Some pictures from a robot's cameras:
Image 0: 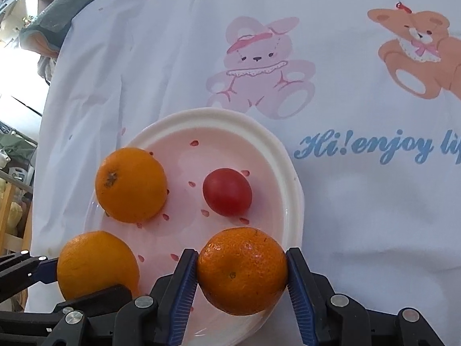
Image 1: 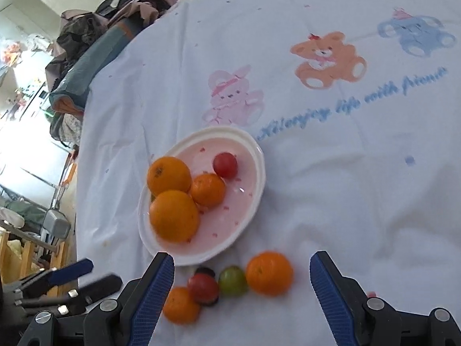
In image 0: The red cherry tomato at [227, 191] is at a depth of 6.5 inches.
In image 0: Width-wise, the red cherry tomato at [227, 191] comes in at 1.4 inches.
